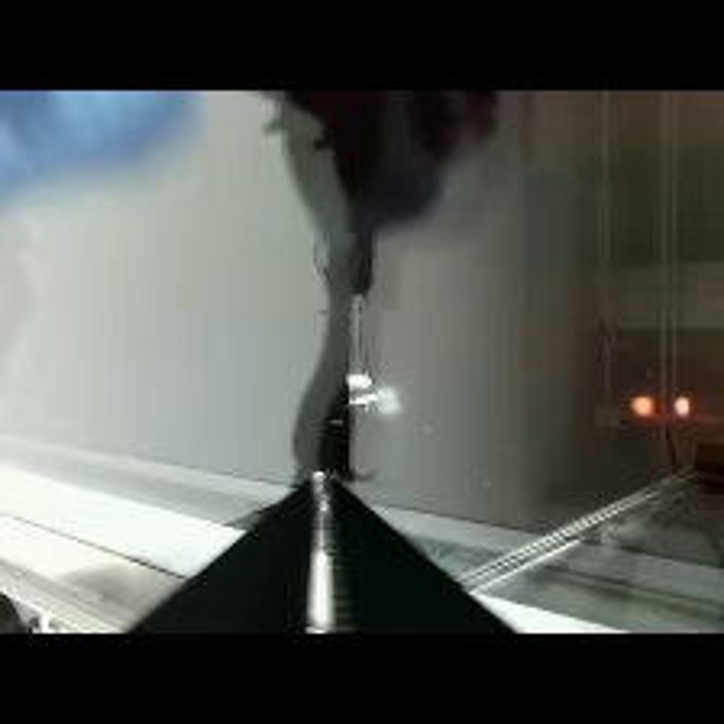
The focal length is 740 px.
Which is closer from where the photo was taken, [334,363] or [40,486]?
[334,363]

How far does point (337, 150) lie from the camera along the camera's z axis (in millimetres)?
356

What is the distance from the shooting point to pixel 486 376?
12.60 inches

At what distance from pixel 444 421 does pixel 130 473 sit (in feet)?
0.936

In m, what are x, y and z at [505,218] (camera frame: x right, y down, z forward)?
(0.079, -0.076, 0.304)

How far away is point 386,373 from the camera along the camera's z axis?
35.9 centimetres

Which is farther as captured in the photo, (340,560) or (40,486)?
(40,486)

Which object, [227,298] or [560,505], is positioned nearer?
[560,505]

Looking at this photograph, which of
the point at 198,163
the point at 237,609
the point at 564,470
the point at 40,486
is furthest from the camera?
the point at 40,486

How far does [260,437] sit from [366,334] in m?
0.106

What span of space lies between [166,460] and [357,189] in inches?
9.50

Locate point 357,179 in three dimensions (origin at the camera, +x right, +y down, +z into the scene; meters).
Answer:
(0.020, -0.106, 0.352)

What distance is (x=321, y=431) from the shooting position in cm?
39.6

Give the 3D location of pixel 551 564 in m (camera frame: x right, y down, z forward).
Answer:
(0.099, 0.068, 0.309)

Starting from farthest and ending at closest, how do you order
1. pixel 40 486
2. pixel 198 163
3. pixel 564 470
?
pixel 40 486 → pixel 198 163 → pixel 564 470

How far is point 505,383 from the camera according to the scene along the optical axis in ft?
1.032

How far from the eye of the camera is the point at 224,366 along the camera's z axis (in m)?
0.445

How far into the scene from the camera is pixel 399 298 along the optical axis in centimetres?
34.6

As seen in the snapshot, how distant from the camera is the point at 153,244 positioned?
47.5 cm

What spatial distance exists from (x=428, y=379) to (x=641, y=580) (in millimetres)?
121

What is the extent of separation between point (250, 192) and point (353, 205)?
7.7 centimetres

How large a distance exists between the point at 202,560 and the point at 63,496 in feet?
0.595

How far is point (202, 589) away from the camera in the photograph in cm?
13.2
